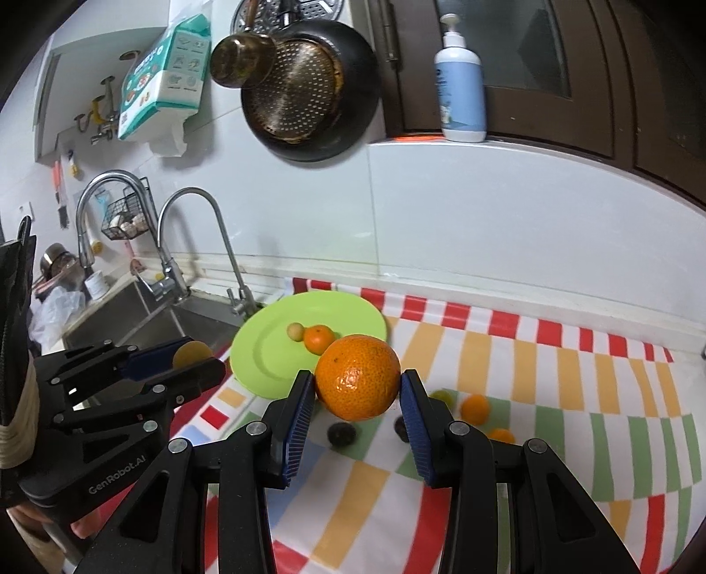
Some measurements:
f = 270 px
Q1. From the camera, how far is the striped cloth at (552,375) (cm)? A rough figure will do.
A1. Maybe 27 cm.

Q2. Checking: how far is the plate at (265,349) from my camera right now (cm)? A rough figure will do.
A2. I'd say 37 cm.

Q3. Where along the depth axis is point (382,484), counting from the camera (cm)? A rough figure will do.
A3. About 21 cm from the camera.

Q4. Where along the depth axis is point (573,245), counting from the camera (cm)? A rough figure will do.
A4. Around 27 cm.

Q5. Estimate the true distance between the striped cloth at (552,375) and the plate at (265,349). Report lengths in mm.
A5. 389 mm

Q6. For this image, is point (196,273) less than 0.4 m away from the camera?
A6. no

